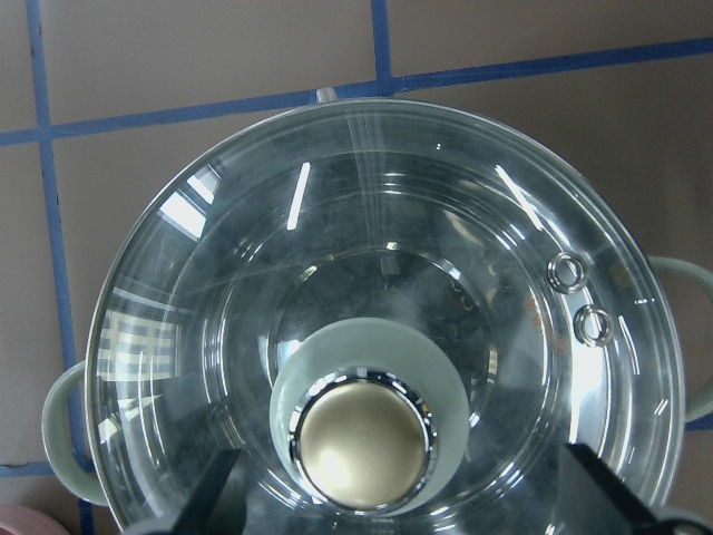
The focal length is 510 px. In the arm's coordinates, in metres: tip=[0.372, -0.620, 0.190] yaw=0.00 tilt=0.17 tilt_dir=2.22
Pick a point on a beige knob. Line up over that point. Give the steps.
Beige knob: at (362, 435)
Spot straight below the gripper: (398, 457)
Error right in the image ≈ -0.010 m
Error up in the image ≈ 0.010 m
Image right, in the arm's axes = (cos(yaw), sin(yaw)) = (cos(0.00), sin(0.00)) = (1.000, 0.000)
Image up, in the arm's axes = (-sin(yaw), cos(yaw)) = (0.000, 1.000)
Move = error right · image right + error up · image up = -0.010 · (1.000, 0.000) + 0.010 · (0.000, 1.000) = (-0.010, 0.010) m
New position = tip + move = (0.372, -0.620) + (-0.010, 0.010) = (0.362, -0.610) m
Distance to move = √((-0.010)² + 0.010²) = 0.014 m
Already lined up (within 0.02 m)? 0.014 < 0.02, so yes
